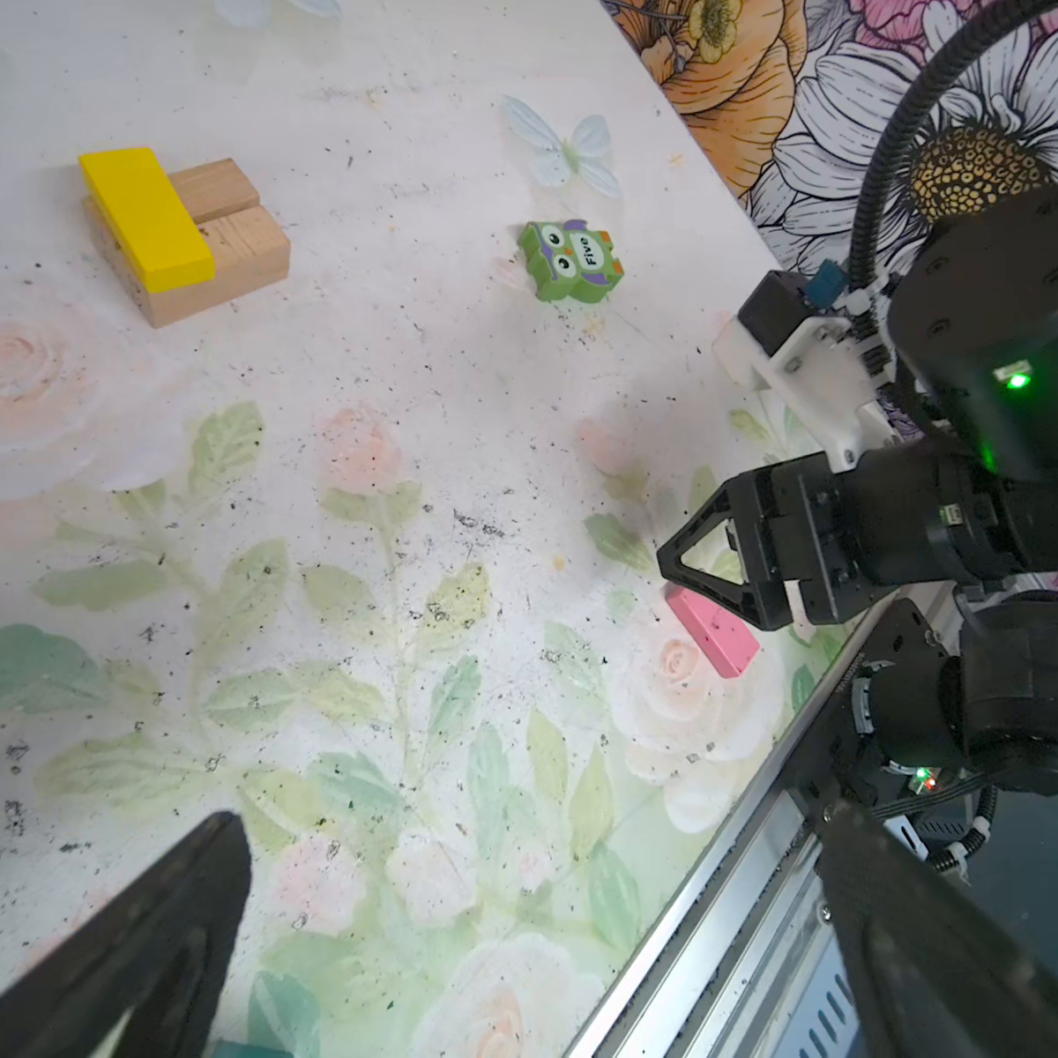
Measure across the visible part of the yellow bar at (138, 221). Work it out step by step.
Actual size ≈ 3.2 cm
Endpoints: (115, 234), (179, 199)
Size in the image = √((179 − 115)² + (234 − 199)²) = 73 px
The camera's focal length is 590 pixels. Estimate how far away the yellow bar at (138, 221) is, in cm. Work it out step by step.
Depth = focal length × actual size ÷ size in the image = 590 × 3.2 ÷ 73 = 25.9 cm
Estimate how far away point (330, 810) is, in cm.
26.1
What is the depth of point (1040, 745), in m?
0.308
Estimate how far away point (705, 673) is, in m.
0.374
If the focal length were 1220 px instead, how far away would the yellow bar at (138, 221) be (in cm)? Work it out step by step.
Depth = focal length × actual size ÷ size in the image = 1220 × 3.2 ÷ 73 = 53.5 cm
